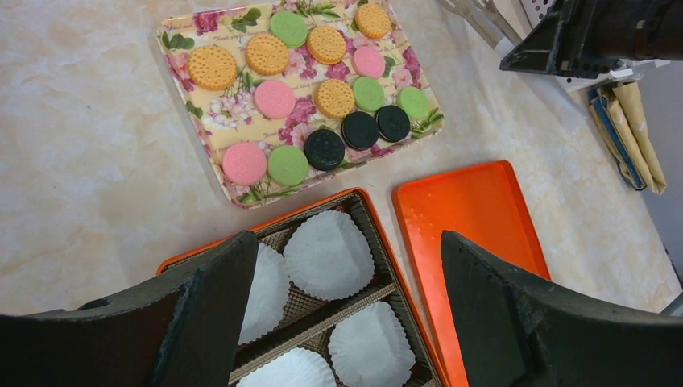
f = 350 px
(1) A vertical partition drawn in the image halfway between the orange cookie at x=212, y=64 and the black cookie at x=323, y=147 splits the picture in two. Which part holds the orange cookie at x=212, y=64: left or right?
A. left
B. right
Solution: A.
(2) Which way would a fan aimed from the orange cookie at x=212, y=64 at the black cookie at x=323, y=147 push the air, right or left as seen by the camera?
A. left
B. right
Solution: B.
